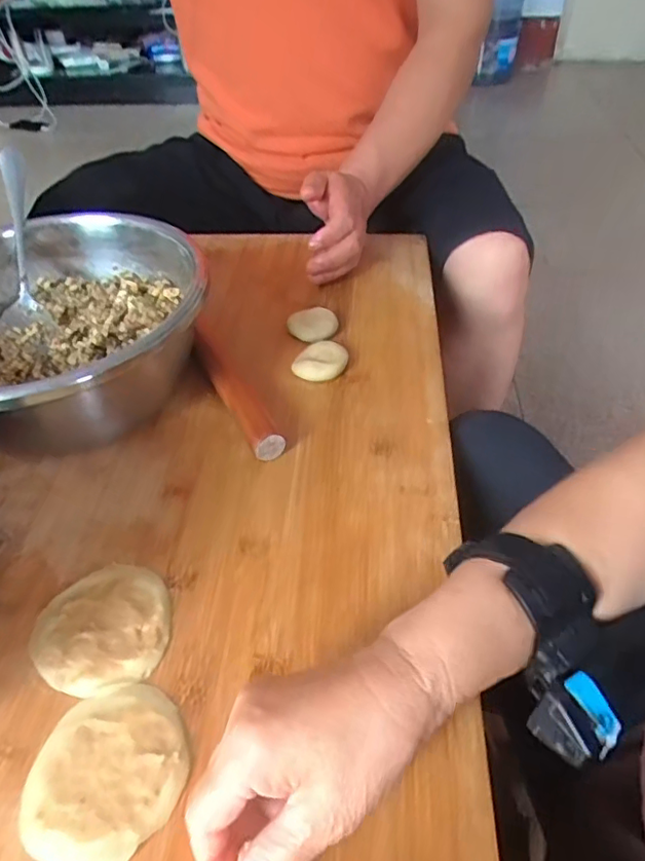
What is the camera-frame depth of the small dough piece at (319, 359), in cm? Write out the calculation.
Edges: (292, 363), (348, 362)
True size across the view ≈ 4.9 cm
Size in pixels = √((348 − 292)² + (363 − 362)²) = 56 px
Focal length ≈ 580 px
Depth = focal length × true size / size in pixels = 580 × 4.9 / 56 = 50.8 cm
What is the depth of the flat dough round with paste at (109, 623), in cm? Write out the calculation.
Edges: (30, 635), (171, 635)
True size across the view ≈ 8.4 cm
Size in pixels = 171 − 30 = 141 px
Depth = focal length × true size / size in pixels = 580 × 8.4 / 141 = 34.6 cm
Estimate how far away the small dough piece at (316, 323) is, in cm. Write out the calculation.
Edges: (286, 325), (339, 325)
True size across the view ≈ 5.0 cm
Size in pixels = 339 − 286 = 53 px
Depth = focal length × true size / size in pixels = 580 × 5.0 / 53 = 54.7 cm
